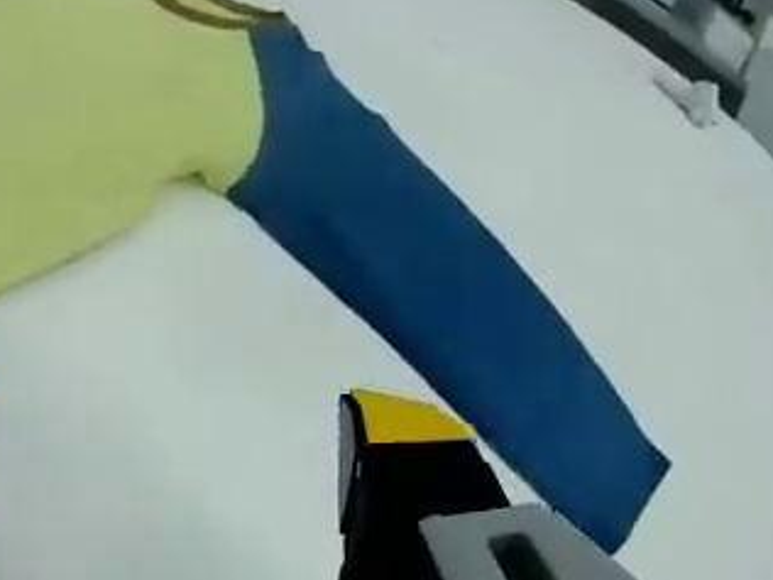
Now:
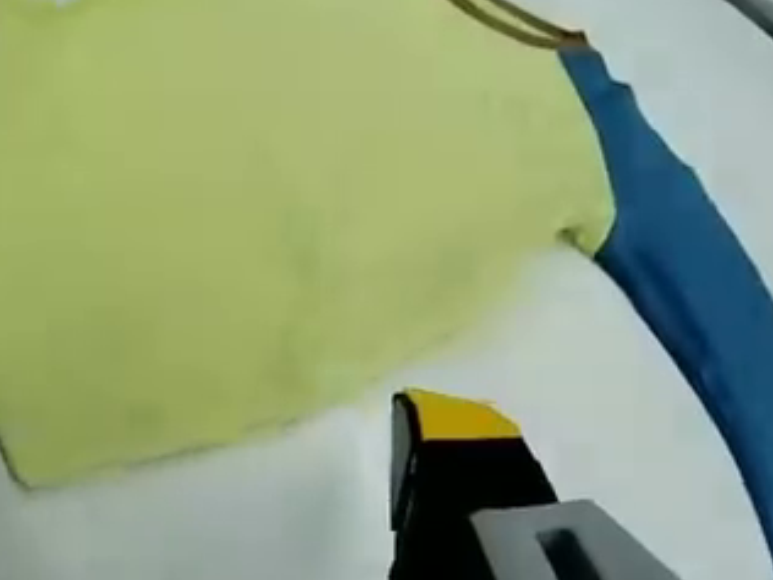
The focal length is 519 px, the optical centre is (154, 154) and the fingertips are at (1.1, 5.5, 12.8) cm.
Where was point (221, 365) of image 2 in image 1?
out of view
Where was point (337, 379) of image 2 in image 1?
out of view
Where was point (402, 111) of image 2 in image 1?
[70, 99]
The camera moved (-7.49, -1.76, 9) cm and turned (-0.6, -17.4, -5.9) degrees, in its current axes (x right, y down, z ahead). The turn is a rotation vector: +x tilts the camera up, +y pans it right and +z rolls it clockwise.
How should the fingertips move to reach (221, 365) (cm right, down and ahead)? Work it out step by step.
Same point in image 1: out of view, so can't triangulate
Depth ≈ 15.6 cm
Right of the camera ≈ 2.2 cm
Down from the camera ≈ 6.8 cm
From the fingertips = (right, down, depth) − fingertips = (2.2, 6.8, 15.6) − (1.1, 5.5, 12.8) = (1.1, 1.3, 2.8) cm
Would closing now pinch that exact spot? no
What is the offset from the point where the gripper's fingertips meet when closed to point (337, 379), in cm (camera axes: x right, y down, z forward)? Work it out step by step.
Same point in image 1: out of view, so can't triangulate
Depth ≈ 14.8 cm
Right of the camera ≈ 5.9 cm
Down from the camera ≈ 7.2 cm
From the fingertips = (right, down, depth) − fingertips = (5.9, 7.2, 14.8) − (1.1, 5.5, 12.8) = (4.8, 1.7, 2.0) cm
Would closing now pinch that exact spot? no
